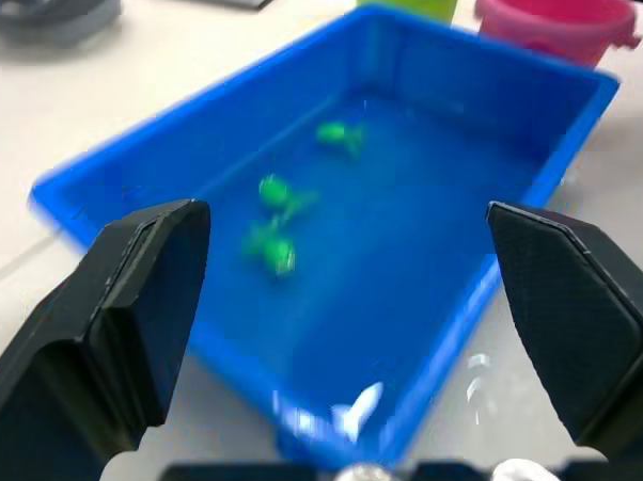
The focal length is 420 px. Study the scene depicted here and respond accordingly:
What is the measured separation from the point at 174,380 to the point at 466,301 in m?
0.105

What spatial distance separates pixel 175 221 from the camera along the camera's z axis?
0.074 m

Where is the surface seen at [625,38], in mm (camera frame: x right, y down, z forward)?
(207, -137, 277)

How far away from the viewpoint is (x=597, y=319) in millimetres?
63

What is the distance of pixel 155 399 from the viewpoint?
6.6 cm

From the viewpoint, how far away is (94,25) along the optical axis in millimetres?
405

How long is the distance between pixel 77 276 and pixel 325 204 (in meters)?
0.197

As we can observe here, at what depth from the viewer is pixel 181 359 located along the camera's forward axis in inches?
3.03

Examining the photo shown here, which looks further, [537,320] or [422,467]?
[537,320]

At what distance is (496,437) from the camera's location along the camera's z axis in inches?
7.06

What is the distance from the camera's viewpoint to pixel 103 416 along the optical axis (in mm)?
61

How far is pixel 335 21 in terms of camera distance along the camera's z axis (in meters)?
0.287

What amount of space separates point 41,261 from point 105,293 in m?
0.217

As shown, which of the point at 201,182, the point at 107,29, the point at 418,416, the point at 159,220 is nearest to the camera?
the point at 159,220

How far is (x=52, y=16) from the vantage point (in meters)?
0.369

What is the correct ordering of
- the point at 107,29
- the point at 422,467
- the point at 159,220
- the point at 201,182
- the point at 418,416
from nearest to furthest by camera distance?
the point at 422,467, the point at 159,220, the point at 418,416, the point at 201,182, the point at 107,29

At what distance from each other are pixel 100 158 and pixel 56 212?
0.120ft

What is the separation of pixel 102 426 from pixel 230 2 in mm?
546

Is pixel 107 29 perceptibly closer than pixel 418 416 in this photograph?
No

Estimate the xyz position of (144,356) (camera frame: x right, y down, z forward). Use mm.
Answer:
(-26, 17, 62)

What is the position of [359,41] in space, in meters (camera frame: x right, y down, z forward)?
(0.027, -0.148, 0.306)

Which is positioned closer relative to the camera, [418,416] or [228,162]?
[418,416]

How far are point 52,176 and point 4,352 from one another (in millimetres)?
165
